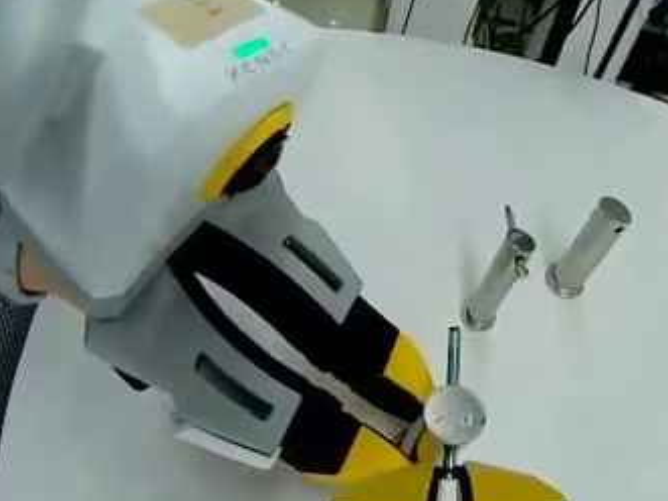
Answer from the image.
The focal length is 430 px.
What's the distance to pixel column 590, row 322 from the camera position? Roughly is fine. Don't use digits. Two hundred nine millimetres.
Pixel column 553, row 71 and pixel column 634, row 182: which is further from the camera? Pixel column 553, row 71.
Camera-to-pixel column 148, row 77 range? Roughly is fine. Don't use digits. Fifty-eight millimetres.
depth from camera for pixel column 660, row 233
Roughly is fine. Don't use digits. Two hundred sixty-one millimetres.
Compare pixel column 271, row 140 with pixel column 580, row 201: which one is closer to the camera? Pixel column 271, row 140.
